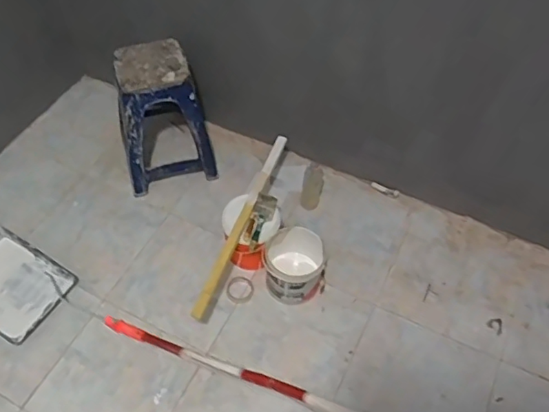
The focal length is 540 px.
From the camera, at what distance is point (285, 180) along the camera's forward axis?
2002 millimetres

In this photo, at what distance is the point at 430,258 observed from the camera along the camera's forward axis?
5.846 ft

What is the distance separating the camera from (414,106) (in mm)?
1754

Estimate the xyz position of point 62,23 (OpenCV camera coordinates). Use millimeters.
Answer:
(-766, -661, 1901)

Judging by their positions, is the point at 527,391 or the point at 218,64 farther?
the point at 218,64

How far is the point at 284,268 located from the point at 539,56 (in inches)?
36.47

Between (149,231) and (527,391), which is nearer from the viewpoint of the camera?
(527,391)

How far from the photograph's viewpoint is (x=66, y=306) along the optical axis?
1630mm

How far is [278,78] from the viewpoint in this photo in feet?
6.39

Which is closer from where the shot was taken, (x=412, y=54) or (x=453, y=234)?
(x=412, y=54)

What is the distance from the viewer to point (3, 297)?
64.91 inches

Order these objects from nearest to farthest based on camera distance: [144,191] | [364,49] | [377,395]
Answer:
[377,395] → [364,49] → [144,191]

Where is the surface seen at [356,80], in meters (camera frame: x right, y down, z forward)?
(0.271, -0.415, 1.804)

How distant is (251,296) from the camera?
1708 millimetres

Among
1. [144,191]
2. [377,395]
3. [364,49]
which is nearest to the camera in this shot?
[377,395]

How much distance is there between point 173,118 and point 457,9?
1.14 metres

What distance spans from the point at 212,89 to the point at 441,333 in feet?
3.92

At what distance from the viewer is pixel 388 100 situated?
1.78 meters

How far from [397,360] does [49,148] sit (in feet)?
4.65

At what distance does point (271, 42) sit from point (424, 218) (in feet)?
2.67

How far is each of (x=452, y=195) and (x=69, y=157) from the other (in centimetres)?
138.3

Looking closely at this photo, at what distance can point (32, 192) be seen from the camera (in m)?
1.94

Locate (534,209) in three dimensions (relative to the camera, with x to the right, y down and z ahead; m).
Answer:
(0.830, 0.010, 1.777)
